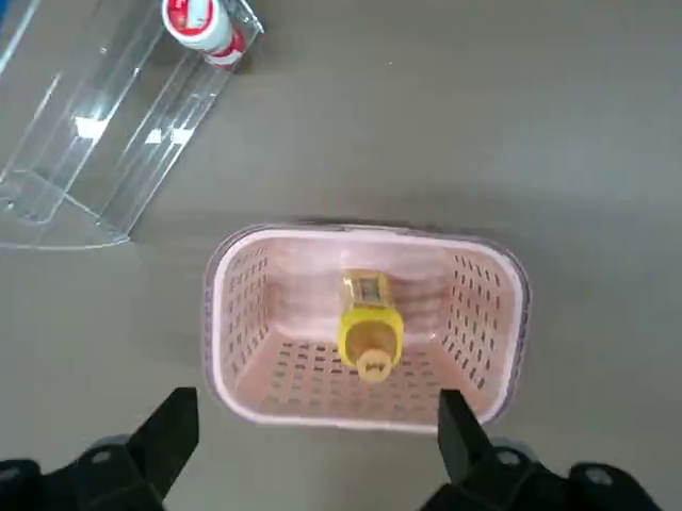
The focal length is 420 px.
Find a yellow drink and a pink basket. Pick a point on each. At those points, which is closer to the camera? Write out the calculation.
Yellow drink: pixel (370, 325), depth ≈ 37.4 cm
Pink basket: pixel (485, 310), depth ≈ 43.9 cm
Comparison: 37.4 < 43.9
Answer: yellow drink
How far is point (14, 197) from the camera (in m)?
0.487
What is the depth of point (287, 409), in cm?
42.0
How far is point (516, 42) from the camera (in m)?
0.491
